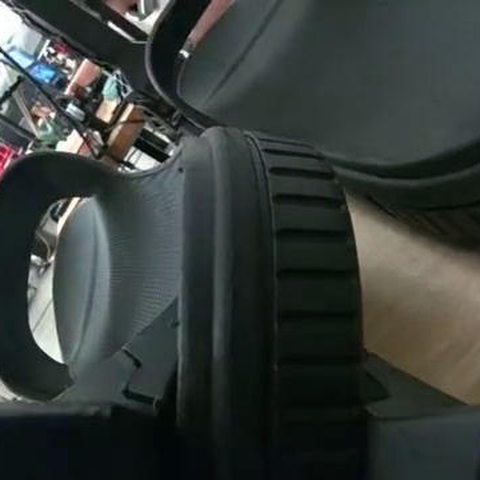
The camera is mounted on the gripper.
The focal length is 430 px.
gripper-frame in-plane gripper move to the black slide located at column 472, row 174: right 4 centimetres, up 4 centimetres
